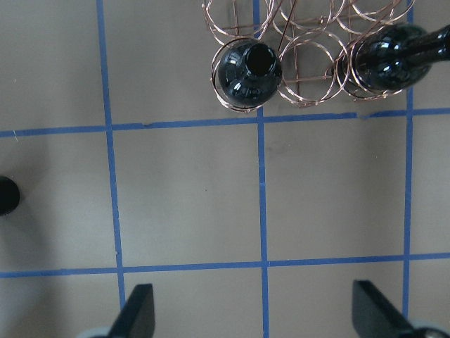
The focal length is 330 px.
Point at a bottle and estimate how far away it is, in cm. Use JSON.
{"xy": [249, 70], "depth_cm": 26.5}
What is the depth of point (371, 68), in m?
0.367
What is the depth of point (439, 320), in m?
0.555
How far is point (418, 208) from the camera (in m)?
0.533
